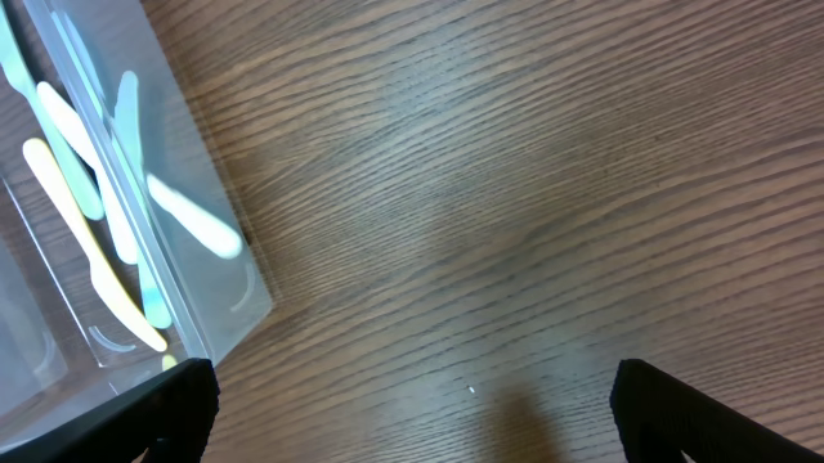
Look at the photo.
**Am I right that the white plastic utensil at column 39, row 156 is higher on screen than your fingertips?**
Yes.

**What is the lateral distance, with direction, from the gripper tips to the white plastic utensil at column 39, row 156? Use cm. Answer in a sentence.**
The horizontal offset in the image from the tool tip to the white plastic utensil at column 39, row 156 is 26.2 centimeters to the left.

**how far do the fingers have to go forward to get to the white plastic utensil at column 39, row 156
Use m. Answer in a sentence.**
The axial distance from the jaws to the white plastic utensil at column 39, row 156 is 0.213 meters.

